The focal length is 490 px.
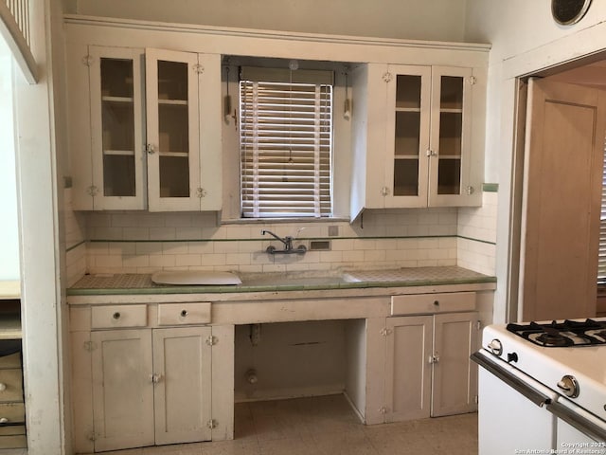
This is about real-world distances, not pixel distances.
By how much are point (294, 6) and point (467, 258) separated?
2.13 metres

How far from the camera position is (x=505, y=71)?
10.0 ft

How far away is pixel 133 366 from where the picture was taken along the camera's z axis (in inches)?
108

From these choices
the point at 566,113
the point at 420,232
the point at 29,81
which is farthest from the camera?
the point at 420,232

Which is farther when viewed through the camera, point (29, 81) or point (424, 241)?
point (424, 241)

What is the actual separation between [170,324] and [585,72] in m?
3.32

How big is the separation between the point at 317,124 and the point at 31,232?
1.90 meters

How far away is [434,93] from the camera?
318 centimetres

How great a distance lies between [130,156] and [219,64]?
76cm

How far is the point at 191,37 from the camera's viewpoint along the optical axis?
285 cm

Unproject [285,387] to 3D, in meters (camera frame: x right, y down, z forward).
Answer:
(-0.12, 1.13, 3.47)

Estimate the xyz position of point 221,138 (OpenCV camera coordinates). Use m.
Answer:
(-0.49, -0.53, 2.94)

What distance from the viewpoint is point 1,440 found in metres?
2.71

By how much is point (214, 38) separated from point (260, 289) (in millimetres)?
1493

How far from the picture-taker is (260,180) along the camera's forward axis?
11.1 feet

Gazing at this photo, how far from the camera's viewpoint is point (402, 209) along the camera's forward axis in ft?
11.4

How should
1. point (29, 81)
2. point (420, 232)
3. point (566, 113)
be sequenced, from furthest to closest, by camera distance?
point (420, 232), point (566, 113), point (29, 81)

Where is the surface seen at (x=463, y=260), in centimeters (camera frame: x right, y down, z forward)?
(117, 24, 357)

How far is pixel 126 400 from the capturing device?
2.75 meters

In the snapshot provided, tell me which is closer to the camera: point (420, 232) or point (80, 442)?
point (80, 442)

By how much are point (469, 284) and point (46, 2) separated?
112 inches

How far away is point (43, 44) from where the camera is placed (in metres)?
2.43
